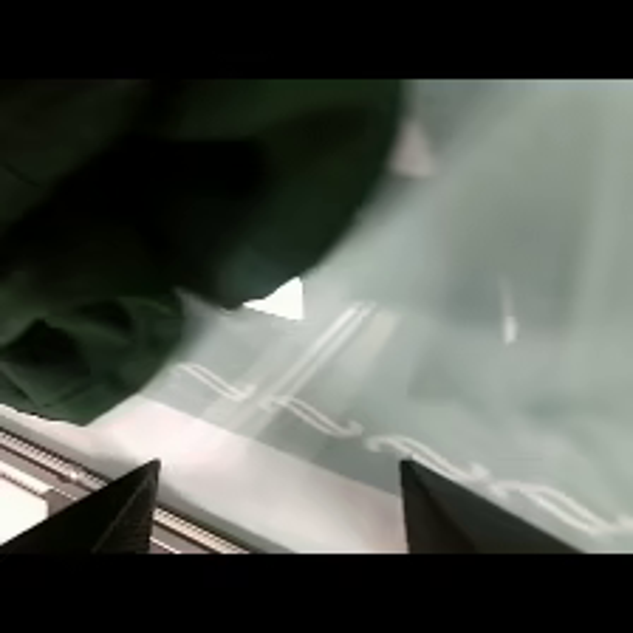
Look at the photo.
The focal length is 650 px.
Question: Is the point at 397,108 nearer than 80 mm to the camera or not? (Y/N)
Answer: N.

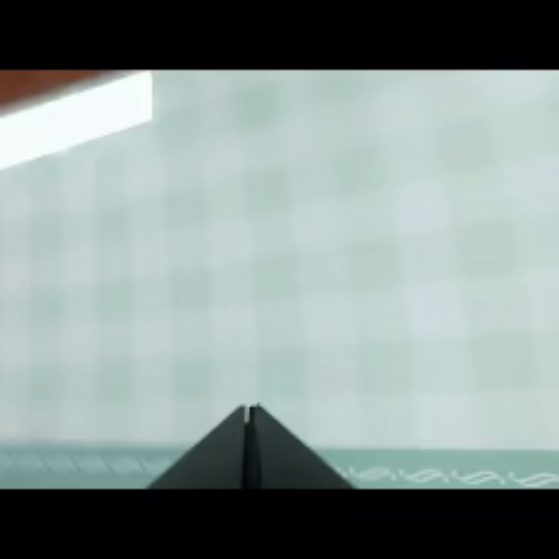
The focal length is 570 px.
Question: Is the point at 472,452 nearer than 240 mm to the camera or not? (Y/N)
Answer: N.

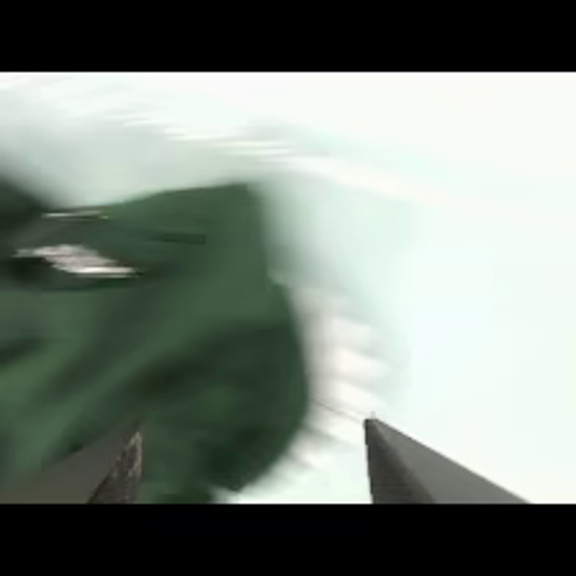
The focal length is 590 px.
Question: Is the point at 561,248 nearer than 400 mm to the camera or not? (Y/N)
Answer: Y.

